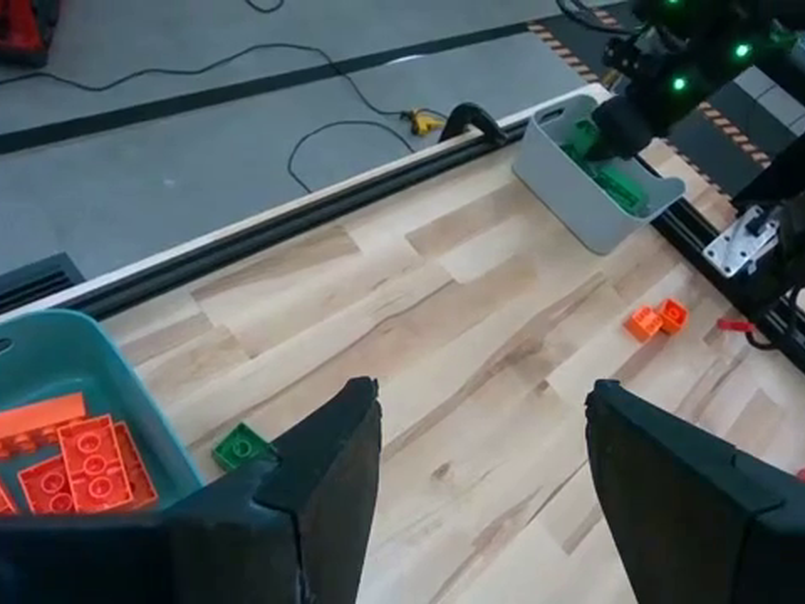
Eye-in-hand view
Which way should the gripper move sideways to bump into the red block at pixel (101, 489), left or right, from the camera's view?

Left

Panning which way, right or left, would be a mistake if you want the red block at pixel (101, 489) centred in the shot?

Right

